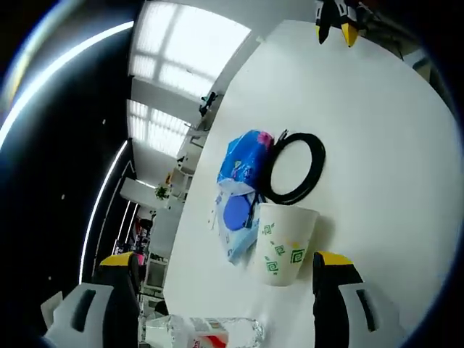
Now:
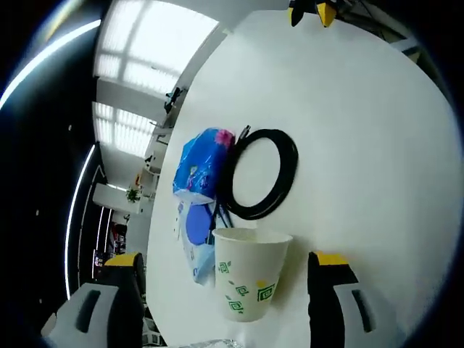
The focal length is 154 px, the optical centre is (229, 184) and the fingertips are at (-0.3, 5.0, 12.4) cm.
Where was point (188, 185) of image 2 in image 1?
[233, 175]
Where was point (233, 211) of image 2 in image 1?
[270, 198]
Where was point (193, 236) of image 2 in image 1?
[231, 222]
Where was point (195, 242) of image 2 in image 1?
[232, 228]
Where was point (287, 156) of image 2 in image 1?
[317, 156]
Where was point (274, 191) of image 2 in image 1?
[305, 182]
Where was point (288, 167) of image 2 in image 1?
[317, 164]
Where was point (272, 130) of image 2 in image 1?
[306, 134]
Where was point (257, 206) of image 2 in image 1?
[290, 194]
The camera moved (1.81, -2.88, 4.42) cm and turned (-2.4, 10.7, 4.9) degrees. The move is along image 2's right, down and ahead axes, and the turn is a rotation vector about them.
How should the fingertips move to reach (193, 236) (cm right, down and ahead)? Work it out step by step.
Match in image 1: (231, 222)
Lens distortion: too large to triangulate
Depth ≈ 29.5 cm
Right of the camera ≈ -7.3 cm
Down from the camera ≈ 10.7 cm
Offset = (right, down, depth) - fingertips = (-7.3, 10.7, 29.5) - (-0.3, 5.0, 12.4) = (-7.0, 5.7, 17.1) cm
Between the fingers? no
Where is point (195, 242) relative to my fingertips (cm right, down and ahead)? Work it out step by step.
Match in image 1: (232, 228)
Lens distortion: too large to triangulate
Depth ≈ 28.3 cm
Right of the camera ≈ -6.8 cm
Down from the camera ≈ 11.5 cm
Offset = (right, down, depth) - fingertips = (-6.8, 11.5, 28.3) - (-0.3, 5.0, 12.4) = (-6.5, 6.5, 15.9) cm
Between the fingers? no
